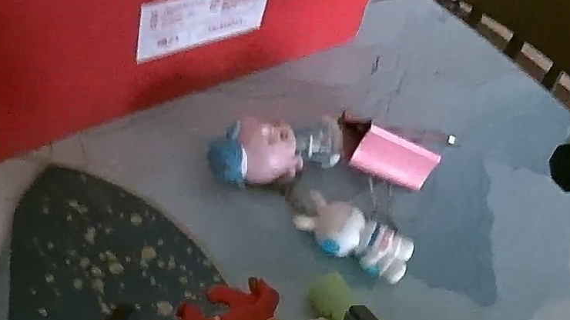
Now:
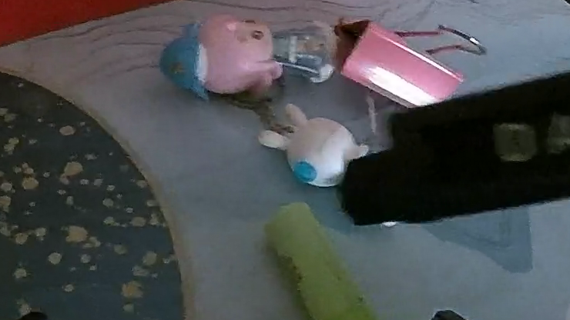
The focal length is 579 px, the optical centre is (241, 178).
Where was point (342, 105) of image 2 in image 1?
[346, 182]
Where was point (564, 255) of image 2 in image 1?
[523, 290]
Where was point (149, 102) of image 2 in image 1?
[196, 191]
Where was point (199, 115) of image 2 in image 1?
[240, 202]
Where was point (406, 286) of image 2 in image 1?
out of view
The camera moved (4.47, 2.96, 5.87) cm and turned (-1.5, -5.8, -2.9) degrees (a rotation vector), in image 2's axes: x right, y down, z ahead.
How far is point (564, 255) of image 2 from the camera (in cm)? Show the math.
Same point in image 1: (523, 290)
Lens distortion: too large to triangulate
Depth by eye ≈ 20.1 cm
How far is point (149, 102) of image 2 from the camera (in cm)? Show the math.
Same point in image 1: (196, 191)
Lens distortion: small
Corrected for the turn = (196, 191) rotated by (1.5, 5.8, 2.9) degrees = (254, 175)
Disparity in x = 254 - 149 = 105 px
Pixels from centre = 254 - 241 = 13 px
Depth = (focal length * move right - pixels from centre * move ahead) / disparity = (579 * 4.47 - 13 * 5.87) / 105 = (2588.13 - 76.31) / 105 = 2511.82 / 105 = 23.9 cm
